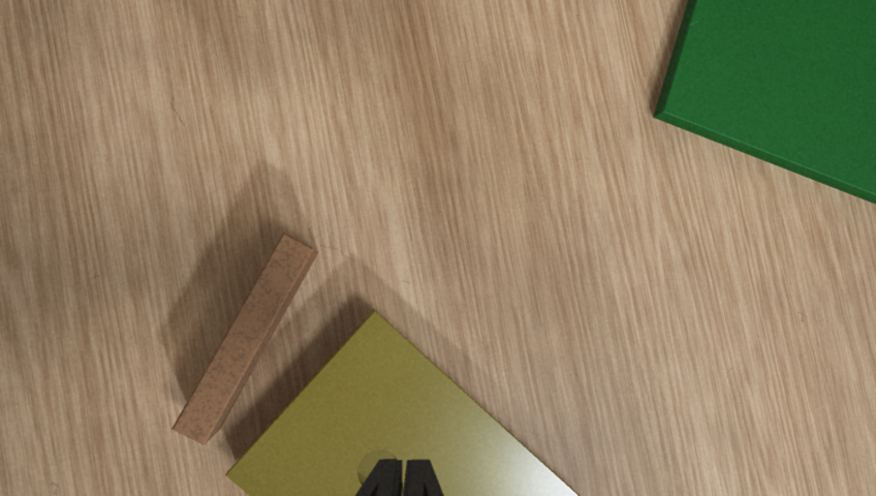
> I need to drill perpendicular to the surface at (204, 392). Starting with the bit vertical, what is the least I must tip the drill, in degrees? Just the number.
0
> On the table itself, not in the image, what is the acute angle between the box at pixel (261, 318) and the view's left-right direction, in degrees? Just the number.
62
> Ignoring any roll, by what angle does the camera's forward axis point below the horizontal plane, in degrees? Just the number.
81
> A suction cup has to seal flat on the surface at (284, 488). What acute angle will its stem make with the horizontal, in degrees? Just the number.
90
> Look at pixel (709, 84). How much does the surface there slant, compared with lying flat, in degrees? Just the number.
0
